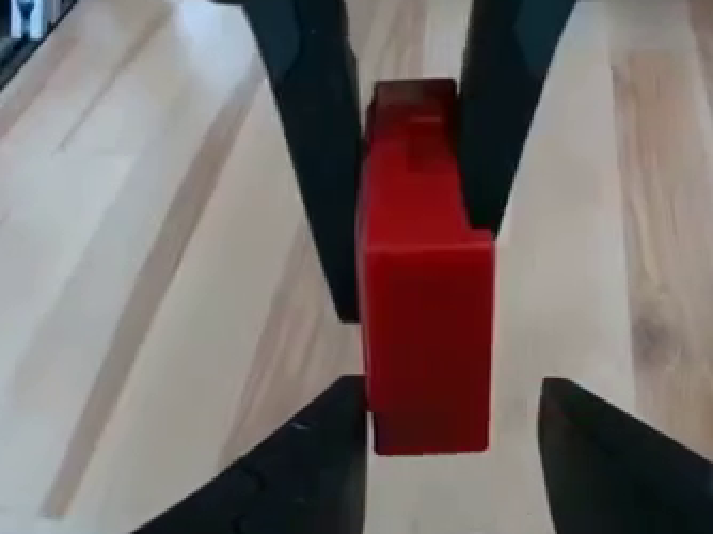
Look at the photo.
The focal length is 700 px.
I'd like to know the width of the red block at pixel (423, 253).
16 mm.

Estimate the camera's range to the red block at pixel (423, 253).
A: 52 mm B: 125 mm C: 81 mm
C

